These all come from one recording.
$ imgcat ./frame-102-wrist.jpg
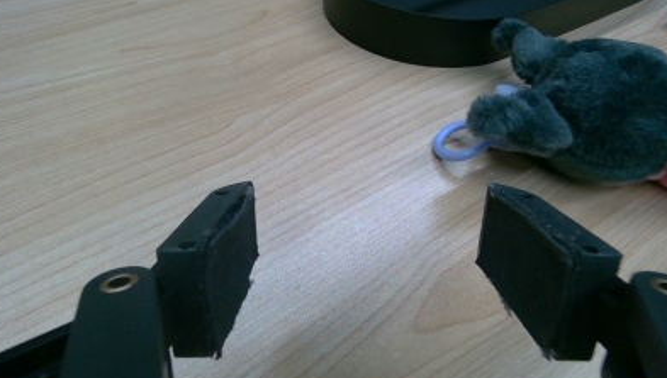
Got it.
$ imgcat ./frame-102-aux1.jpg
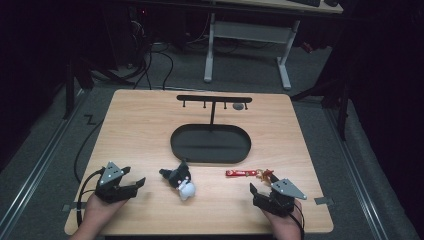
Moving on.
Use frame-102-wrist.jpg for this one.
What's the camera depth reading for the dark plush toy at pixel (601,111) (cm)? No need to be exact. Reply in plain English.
In camera coordinates, the dark plush toy at pixel (601,111) has a depth of 14 cm.

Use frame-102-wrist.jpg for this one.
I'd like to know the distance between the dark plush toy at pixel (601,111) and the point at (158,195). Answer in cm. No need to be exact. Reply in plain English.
The actual distance between the dark plush toy at pixel (601,111) and the point at (158,195) is close to 18 cm.

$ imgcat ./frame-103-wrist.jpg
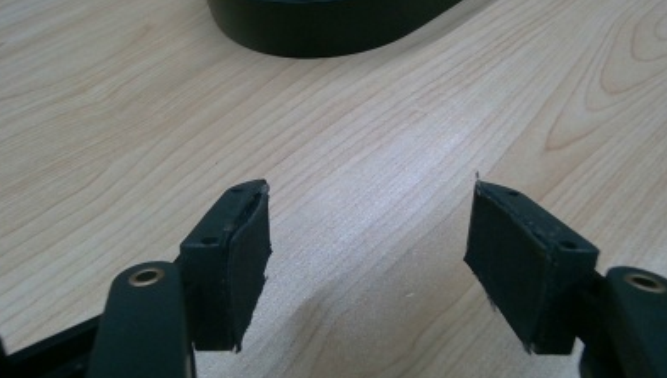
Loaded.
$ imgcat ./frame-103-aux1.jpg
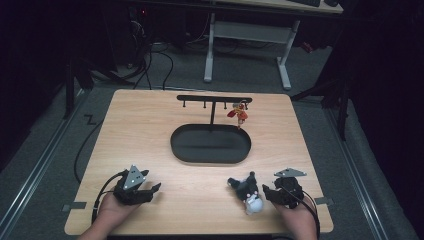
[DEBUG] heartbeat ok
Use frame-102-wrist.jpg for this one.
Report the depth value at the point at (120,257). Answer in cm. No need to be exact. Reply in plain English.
The camera depth at the point at (120,257) is 14 cm.

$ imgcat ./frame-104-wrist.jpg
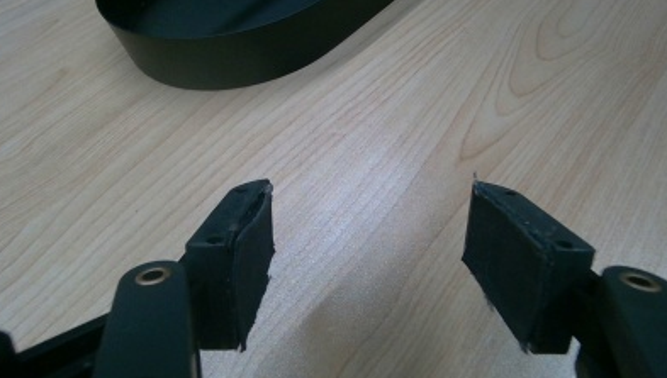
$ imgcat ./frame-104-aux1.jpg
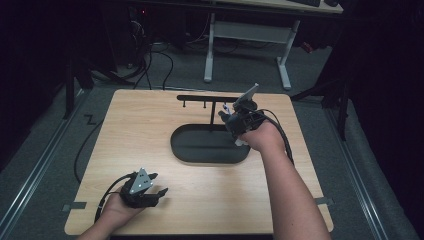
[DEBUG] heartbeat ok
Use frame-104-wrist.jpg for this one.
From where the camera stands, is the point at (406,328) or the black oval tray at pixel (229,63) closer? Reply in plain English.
Of the black oval tray at pixel (229,63) and the point at (406,328), the one nearer the lens is the point at (406,328).

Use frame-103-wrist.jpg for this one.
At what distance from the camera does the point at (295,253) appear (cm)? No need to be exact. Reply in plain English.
The distance from the camera to the point at (295,253) is 13 cm.

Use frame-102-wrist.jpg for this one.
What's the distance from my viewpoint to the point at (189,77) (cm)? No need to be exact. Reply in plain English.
The camera sees the point at (189,77) at a depth of 21 cm.

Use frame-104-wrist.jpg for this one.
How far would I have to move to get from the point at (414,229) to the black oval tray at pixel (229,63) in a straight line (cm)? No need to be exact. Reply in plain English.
The straight-line distance between the point at (414,229) and the black oval tray at pixel (229,63) is 12 cm.

